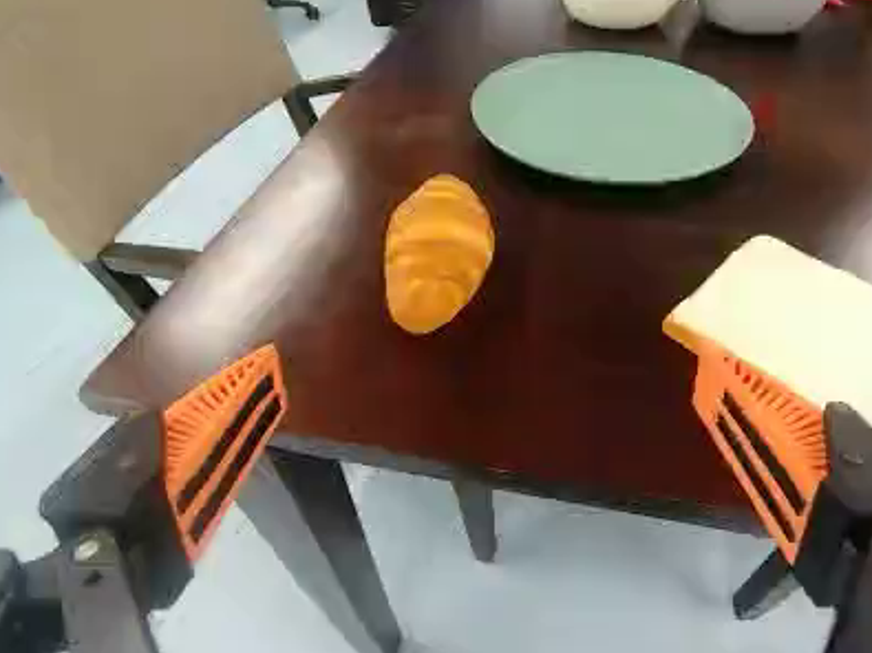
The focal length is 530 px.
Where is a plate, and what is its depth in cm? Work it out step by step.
Position in the image: (614, 118)
Endpoints: (473, 119), (753, 119)
Size in the image = 753 − 473 = 280 px
True size ≈ 25.1 cm
Distance = focal length × true size / size in the image = 530 × 25.1 / 280 = 47.5 cm
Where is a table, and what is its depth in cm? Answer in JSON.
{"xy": [579, 301], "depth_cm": 32.4}
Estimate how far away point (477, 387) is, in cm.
27.8
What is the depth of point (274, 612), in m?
0.823
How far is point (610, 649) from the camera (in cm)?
77.5
